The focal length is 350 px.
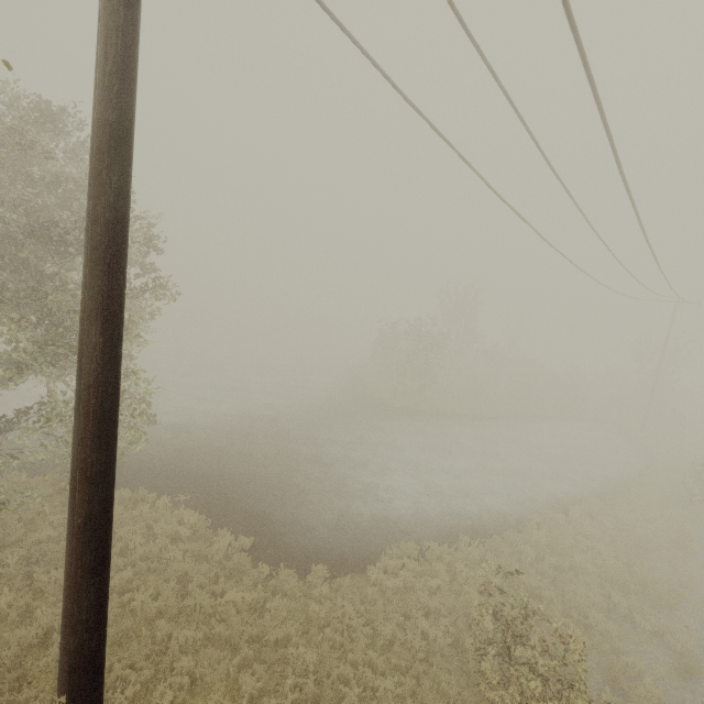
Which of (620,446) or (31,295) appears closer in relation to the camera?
(31,295)

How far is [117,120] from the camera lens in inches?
94.1

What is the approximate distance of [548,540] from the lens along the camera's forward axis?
42.4ft

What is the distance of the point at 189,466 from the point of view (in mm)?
14305

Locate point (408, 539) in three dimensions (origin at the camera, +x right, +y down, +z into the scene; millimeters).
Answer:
(2008, 6648, 12477)

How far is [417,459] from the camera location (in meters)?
19.1

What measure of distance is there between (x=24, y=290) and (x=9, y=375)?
2.05 metres

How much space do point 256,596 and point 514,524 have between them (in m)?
10.8

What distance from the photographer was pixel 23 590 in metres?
7.79

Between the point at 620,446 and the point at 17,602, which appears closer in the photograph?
the point at 17,602

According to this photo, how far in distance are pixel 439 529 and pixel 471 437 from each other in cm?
1158

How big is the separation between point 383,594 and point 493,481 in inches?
417

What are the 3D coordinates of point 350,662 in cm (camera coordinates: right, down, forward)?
(-4, 701, 794)

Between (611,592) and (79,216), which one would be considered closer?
(79,216)

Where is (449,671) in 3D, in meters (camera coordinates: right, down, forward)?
(2.26, 7.41, 8.16)

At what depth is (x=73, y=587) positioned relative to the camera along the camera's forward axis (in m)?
2.81

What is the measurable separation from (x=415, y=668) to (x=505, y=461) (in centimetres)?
1538

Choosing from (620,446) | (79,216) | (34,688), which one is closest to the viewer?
(34,688)

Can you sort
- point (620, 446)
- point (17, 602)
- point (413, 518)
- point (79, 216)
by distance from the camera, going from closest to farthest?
point (17, 602)
point (79, 216)
point (413, 518)
point (620, 446)

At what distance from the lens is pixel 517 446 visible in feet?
78.9
